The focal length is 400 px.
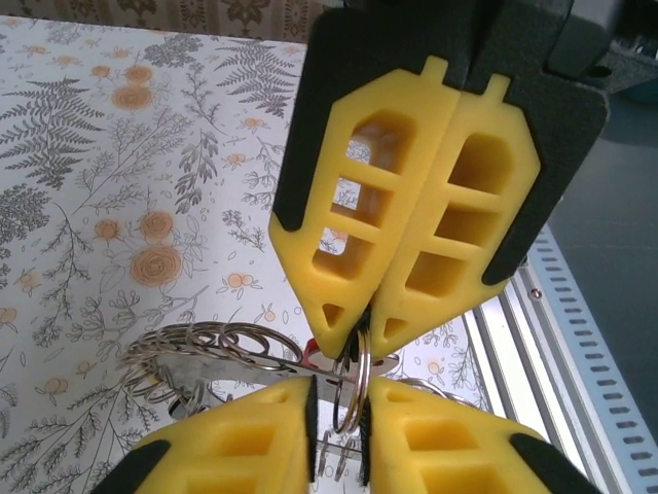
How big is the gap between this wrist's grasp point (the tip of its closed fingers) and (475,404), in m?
0.25

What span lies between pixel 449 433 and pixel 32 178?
0.41 metres

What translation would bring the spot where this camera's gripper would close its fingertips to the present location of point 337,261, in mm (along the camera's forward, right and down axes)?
(-6, -1, -31)

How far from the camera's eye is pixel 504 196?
2.95 inches

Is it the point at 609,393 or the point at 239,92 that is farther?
the point at 239,92

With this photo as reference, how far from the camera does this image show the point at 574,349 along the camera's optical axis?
34.5 centimetres

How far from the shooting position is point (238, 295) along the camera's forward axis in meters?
0.32

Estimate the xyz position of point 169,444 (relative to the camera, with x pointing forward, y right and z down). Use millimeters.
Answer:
(63, -26, 31)

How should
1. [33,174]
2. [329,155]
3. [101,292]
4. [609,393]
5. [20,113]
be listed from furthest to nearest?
[20,113] > [33,174] > [609,393] > [101,292] > [329,155]

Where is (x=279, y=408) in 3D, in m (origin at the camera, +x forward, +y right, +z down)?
(0.074, -0.010, 0.030)

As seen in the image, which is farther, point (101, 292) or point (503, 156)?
point (101, 292)

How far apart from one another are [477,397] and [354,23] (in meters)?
0.31

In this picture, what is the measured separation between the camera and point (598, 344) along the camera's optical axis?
1.155ft

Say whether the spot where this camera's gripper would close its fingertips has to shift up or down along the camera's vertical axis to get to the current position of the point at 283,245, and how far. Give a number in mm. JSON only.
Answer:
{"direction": "up", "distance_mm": 35}

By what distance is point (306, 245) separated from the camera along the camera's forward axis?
80 millimetres

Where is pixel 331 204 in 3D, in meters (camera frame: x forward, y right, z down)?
(0.079, 0.000, -0.008)

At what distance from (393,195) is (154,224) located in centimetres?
31.9

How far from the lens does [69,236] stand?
1.075ft

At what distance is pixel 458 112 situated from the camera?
0.07m

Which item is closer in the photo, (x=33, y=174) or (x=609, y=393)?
(x=609, y=393)

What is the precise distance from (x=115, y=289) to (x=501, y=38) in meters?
0.32

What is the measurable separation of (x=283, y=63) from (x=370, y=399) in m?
0.51

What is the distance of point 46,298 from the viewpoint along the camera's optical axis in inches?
11.67

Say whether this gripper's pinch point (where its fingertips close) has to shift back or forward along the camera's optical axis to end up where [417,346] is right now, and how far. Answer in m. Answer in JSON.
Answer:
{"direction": "forward", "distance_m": 0.230}

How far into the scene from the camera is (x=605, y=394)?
32.7 cm

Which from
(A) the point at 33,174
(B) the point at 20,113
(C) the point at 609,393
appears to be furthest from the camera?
(B) the point at 20,113

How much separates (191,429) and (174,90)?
0.46 metres
